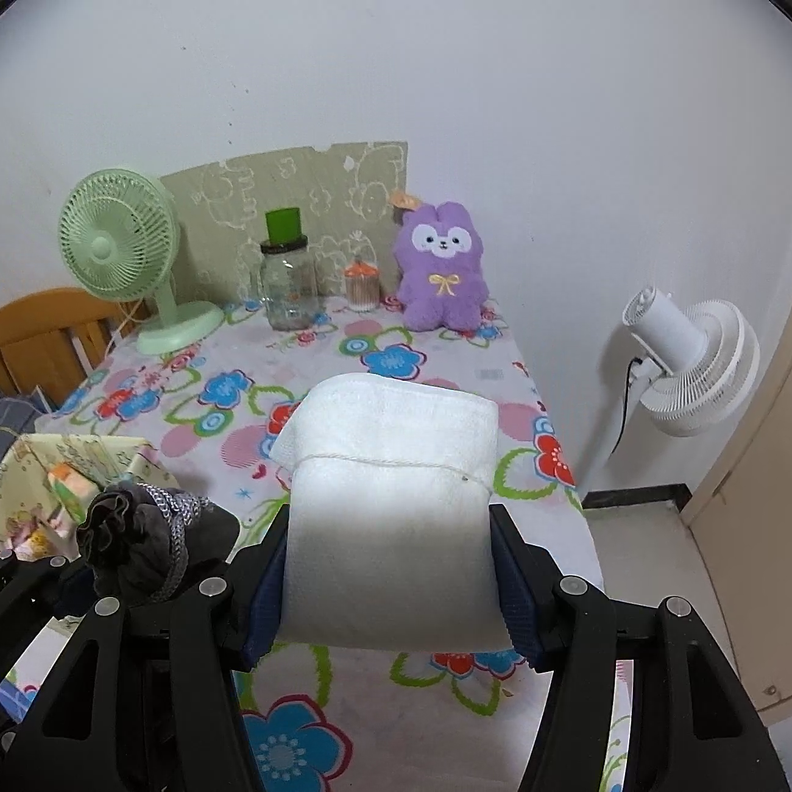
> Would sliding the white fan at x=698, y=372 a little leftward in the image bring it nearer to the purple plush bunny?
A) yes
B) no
A
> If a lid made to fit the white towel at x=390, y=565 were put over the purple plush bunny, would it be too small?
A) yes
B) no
A
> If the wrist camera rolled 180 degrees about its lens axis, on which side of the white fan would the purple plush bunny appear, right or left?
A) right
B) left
A
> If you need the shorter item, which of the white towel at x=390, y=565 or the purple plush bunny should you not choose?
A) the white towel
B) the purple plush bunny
B
